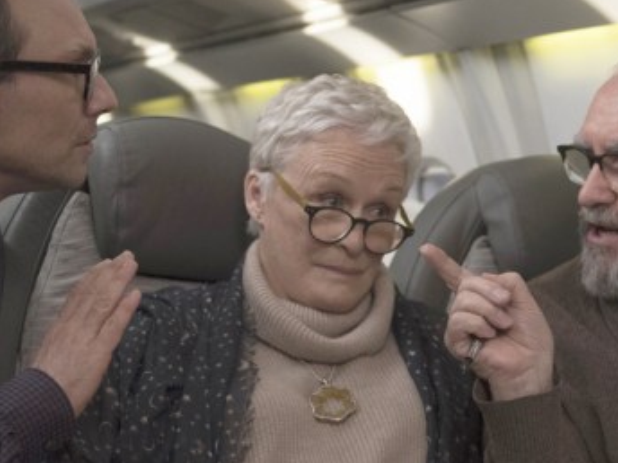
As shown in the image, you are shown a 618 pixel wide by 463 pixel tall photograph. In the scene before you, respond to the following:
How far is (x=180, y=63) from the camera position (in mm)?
5584

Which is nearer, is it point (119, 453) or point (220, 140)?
point (119, 453)

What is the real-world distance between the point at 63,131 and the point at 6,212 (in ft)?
1.30

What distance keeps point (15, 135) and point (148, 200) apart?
18.9 inches

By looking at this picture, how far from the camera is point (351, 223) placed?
8.13ft

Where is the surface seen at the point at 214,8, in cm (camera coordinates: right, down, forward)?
(-32, -76, 472)

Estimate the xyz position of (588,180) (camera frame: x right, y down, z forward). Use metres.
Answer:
(0.55, -0.10, 2.71)

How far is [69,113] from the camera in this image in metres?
2.28

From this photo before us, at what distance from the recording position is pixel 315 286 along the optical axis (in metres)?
2.48

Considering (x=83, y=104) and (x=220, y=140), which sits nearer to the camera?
(x=83, y=104)

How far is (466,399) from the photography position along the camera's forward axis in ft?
8.41

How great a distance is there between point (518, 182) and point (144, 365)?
104 cm

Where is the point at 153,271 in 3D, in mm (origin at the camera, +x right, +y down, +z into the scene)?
(-301, 78, 2701)

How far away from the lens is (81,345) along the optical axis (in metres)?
2.14

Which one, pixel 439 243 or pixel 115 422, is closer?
pixel 115 422

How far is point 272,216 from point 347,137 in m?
0.20

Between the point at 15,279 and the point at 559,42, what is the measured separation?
2298 millimetres

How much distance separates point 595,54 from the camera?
13.7ft

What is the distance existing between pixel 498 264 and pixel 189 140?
0.74 metres

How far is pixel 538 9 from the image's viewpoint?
3.93m

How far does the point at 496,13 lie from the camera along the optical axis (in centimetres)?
406
